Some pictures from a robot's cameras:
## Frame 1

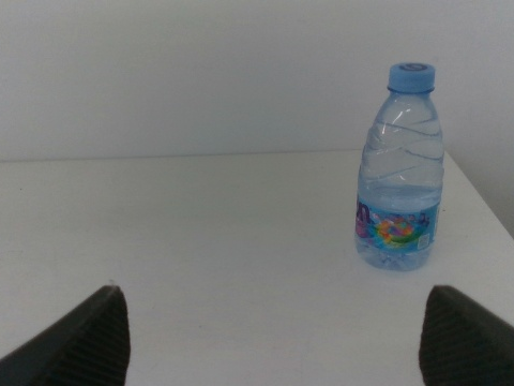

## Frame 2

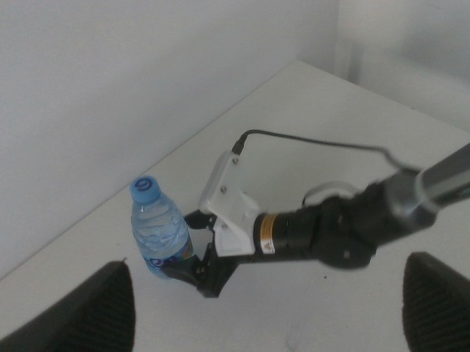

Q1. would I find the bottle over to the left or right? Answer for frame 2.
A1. Left.

